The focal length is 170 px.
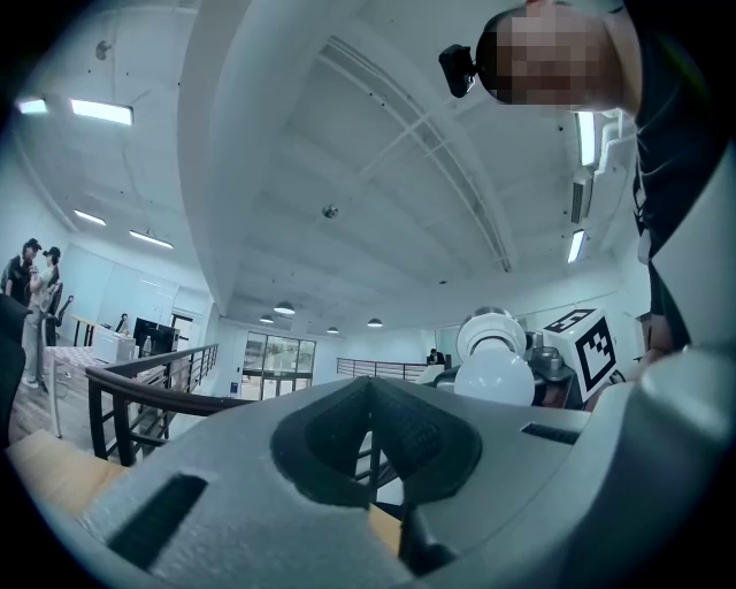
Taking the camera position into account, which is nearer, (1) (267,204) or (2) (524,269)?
(1) (267,204)

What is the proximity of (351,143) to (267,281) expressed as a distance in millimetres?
4852

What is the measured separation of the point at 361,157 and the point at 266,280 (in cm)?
472.4

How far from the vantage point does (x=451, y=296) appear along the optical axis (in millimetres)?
5069

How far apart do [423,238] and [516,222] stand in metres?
1.90

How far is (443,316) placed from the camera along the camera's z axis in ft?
16.64

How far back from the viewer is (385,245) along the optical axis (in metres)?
3.79

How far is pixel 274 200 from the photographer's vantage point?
264.8 centimetres

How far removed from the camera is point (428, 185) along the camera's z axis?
2.29 m

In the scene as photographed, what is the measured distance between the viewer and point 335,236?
3.58m

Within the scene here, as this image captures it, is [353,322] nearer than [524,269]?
No

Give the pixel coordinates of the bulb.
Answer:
(495, 375)

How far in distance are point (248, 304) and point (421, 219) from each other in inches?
268.36

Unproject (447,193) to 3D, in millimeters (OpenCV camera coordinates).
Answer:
(1262, -1537, 2366)

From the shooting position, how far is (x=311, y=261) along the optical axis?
448.1 centimetres

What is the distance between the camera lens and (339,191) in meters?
2.53

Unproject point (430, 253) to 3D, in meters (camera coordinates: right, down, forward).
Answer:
(1.510, -0.910, 3.949)

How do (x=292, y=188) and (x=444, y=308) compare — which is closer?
(x=292, y=188)
